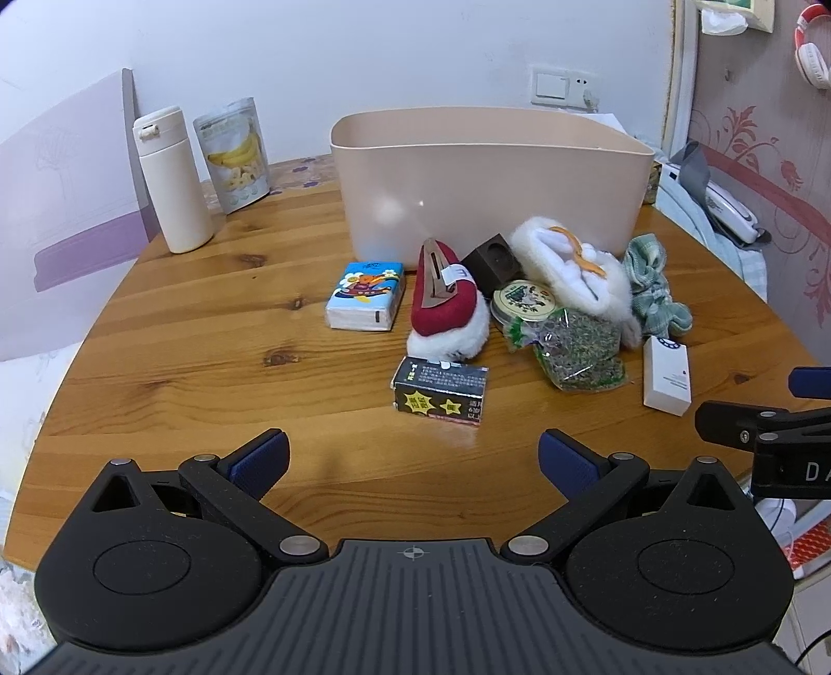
- Suppose scene points in front of the lens get negative z values. Which object's z is the minimum of the two, the red fluffy slipper or the banana snack pouch?
= the banana snack pouch
- Turning the image 90 degrees clockwise, in which half would the white fluffy toy land, bottom or top?
= bottom
- With x counting up from the image's left edge, would assigning the white flask's x to the white fluffy toy by mistake give an x that is too large or too small?
= too small
- From which side should air be blown at the white flask to move it toward the photo's middle, right or left?
= left
- If a gripper carried one of them right in front of its camera, which would leave more of the scene visible, the black carton at pixel (x=440, y=391) or the banana snack pouch?
= the black carton
